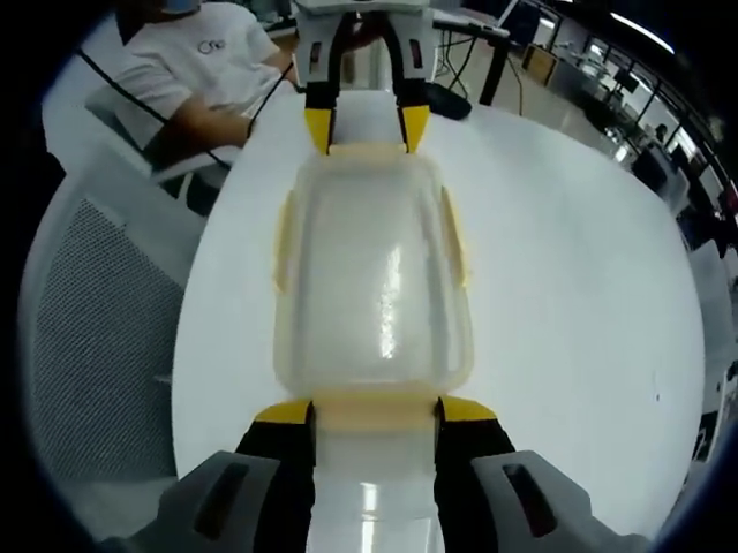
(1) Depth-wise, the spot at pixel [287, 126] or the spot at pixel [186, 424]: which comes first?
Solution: the spot at pixel [186, 424]
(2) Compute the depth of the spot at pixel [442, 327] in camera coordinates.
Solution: about 17.0 cm
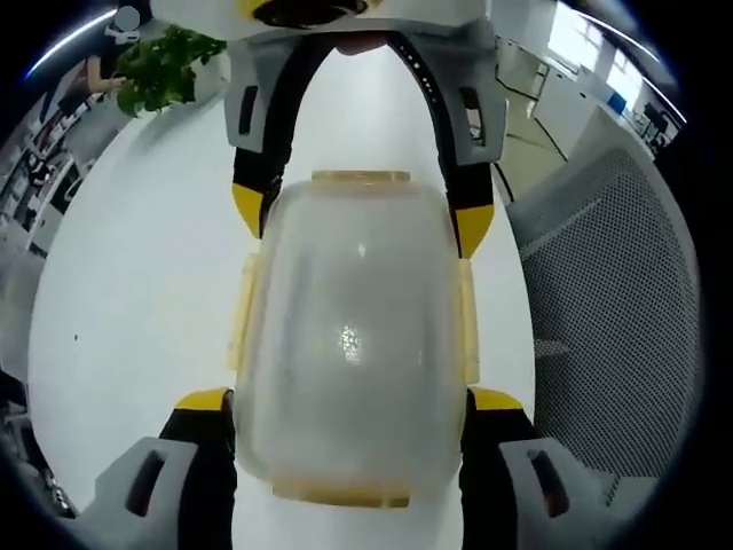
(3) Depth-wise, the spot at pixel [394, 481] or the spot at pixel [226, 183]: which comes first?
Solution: the spot at pixel [394, 481]
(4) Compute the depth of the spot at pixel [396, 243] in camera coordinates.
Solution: about 15.9 cm
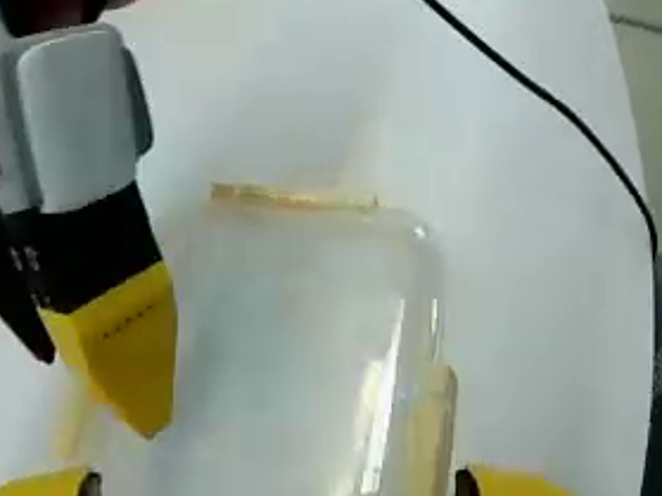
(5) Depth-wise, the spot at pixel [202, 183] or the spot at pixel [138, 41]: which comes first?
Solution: the spot at pixel [202, 183]
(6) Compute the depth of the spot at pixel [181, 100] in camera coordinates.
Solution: about 32.8 cm
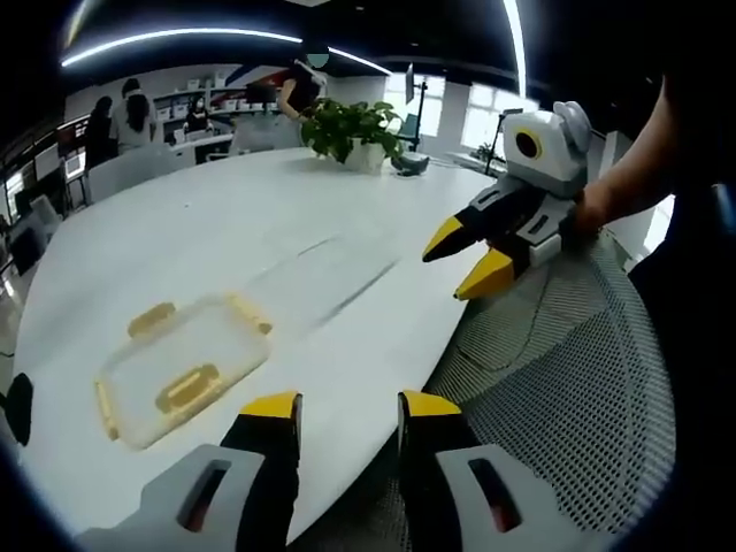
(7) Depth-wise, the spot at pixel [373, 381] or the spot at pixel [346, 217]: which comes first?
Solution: the spot at pixel [373, 381]
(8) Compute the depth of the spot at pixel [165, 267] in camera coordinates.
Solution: about 27.2 cm
